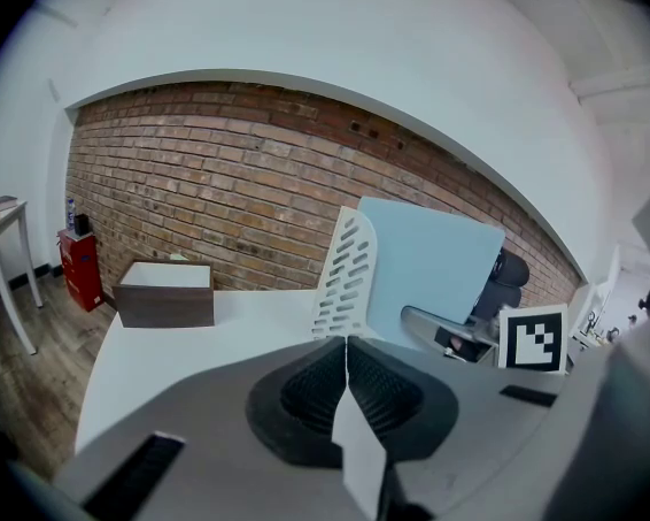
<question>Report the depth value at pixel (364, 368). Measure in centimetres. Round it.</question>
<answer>approx. 9 cm</answer>
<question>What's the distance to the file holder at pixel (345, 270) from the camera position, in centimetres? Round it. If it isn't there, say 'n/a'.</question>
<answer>approx. 30 cm</answer>
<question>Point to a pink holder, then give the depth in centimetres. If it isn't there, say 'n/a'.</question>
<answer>n/a</answer>
